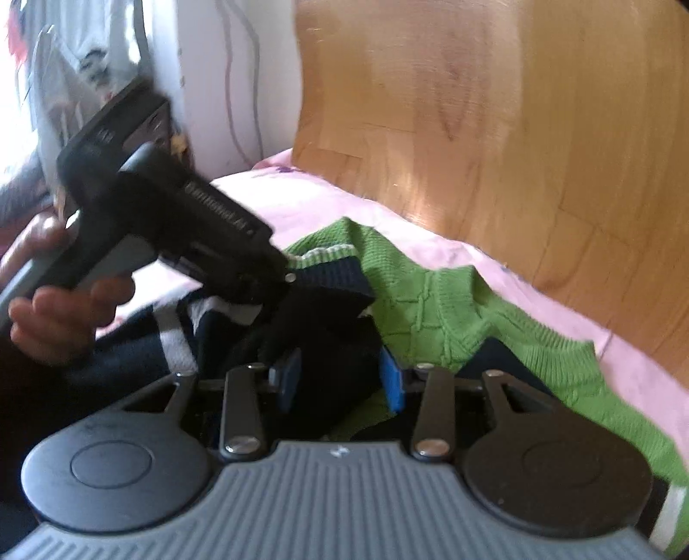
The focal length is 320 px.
checking depth order, the sheet at (327,203) or the sweater at (435,310) nearer the camera?
The sweater
Give me the range from the camera to pixel (513,246).
Around 28.1 cm
Which is nearer in depth, pixel (395,106) or pixel (370,254)?
Pixel (370,254)
What's the straight distance from the sweater at (435,310) over to the sheet at (327,203)?
Around 25.2 cm
Range to pixel (535,68)?
Around 18.4 cm
depth from camera for pixel (573,384)
Around 16.3 cm
How far away does pixel (229,122) sit from the point where this was shot?
Around 49.4 cm
So how far away from us is pixel (540,200) in this picture?
Around 24.0 cm
